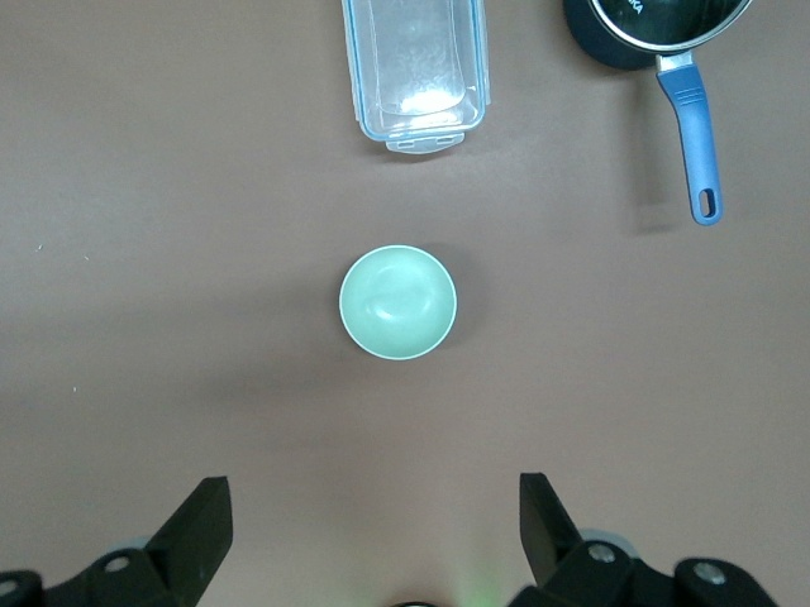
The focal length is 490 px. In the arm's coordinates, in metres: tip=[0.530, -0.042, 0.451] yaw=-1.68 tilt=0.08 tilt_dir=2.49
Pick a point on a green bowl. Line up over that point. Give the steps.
Green bowl: at (398, 291)
Going straight down, the gripper lands at: (410, 288)
Error right in the picture ≈ -0.015 m
Error up in the picture ≈ -0.004 m
Picture right, in the arm's axes = (cos(yaw), sin(yaw)) = (cos(-1.68), sin(-1.68)) = (-0.109, -0.994)
Picture up, in the arm's axes = (-sin(yaw), cos(yaw)) = (0.994, -0.109)
Move = error right * picture right + error up * picture up = -0.015 * (-0.109, -0.994) + (-0.004) * (0.994, -0.109) = (-0.002, 0.015) m
Goal = tip + move = (0.530, -0.042) + (-0.002, 0.015) = (0.528, -0.027) m
Length of the move = sqrt((-0.002)^2 + 0.015^2) = 0.015 m
Lined up already (within 0.02 m)? 0.015 < 0.02, so yes
